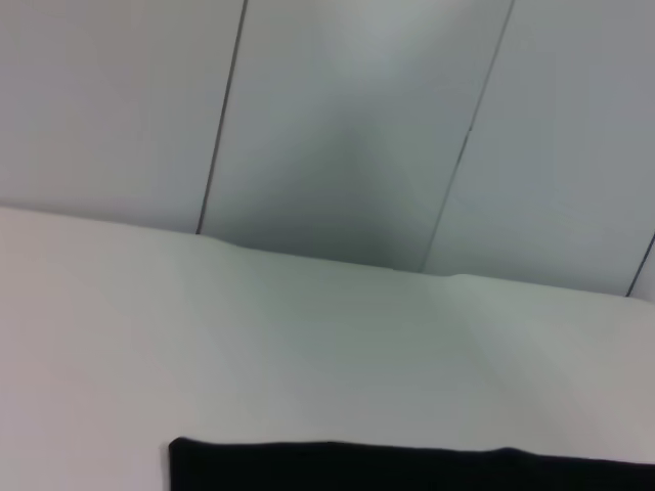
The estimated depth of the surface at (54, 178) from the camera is 75.3cm.
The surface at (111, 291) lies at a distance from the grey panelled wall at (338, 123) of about 37.4cm.
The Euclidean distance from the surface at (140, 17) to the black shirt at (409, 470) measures 56.0cm.
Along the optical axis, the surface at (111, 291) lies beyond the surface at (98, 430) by 18.4cm.
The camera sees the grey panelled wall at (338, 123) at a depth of 82.4cm.
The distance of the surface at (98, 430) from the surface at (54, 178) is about 42.1cm.
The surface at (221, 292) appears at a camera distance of 67.3cm.
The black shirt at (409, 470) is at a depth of 47.2cm.
